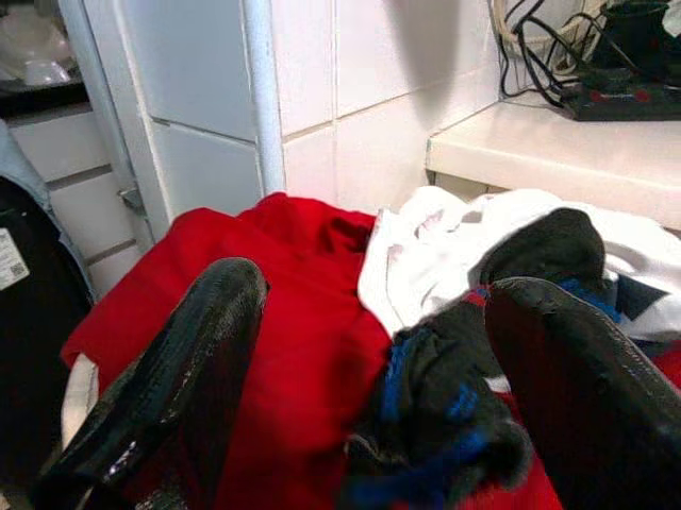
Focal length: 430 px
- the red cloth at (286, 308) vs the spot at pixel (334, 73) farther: The spot at pixel (334, 73)
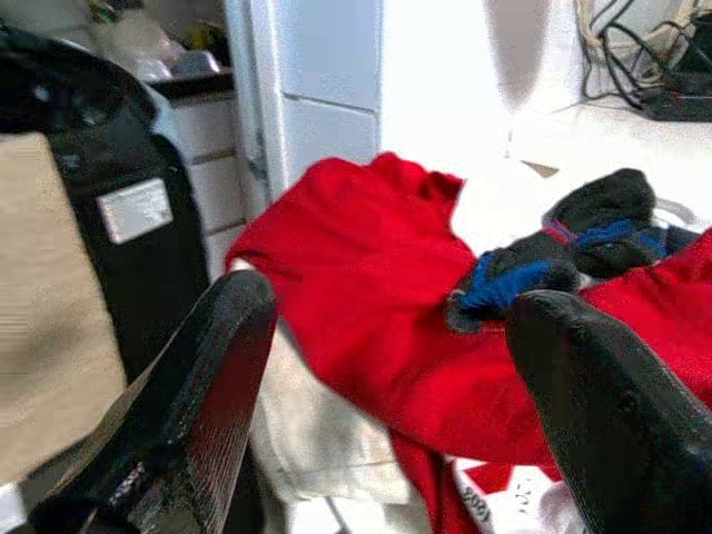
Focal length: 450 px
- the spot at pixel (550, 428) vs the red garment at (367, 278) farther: The red garment at (367, 278)
